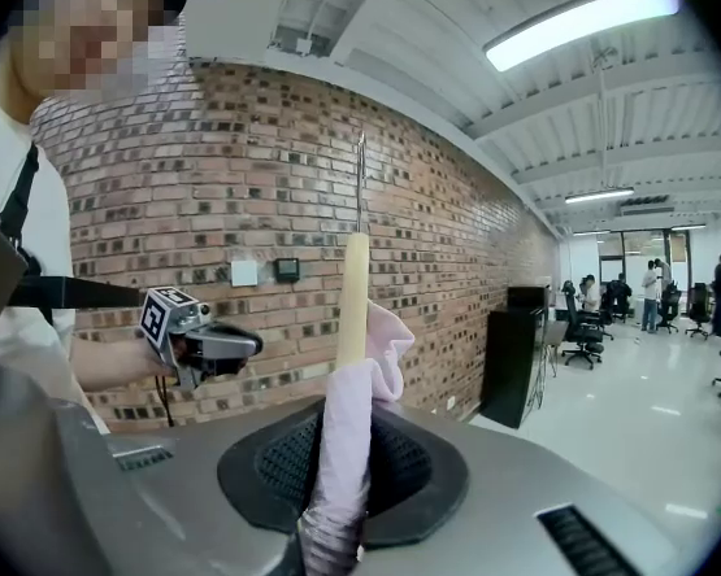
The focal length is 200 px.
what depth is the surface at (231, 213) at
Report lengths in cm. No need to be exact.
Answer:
Close to 66 cm.
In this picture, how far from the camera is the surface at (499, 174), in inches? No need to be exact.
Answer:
Roughly 83 in from the viewpoint.
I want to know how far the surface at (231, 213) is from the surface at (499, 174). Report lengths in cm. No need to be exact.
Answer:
Around 304 cm, point to point.
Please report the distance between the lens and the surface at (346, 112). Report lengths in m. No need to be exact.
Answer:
The camera is 0.93 m from the surface at (346, 112).
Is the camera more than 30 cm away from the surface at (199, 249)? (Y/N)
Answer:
Y
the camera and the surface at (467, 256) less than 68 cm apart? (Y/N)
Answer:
N
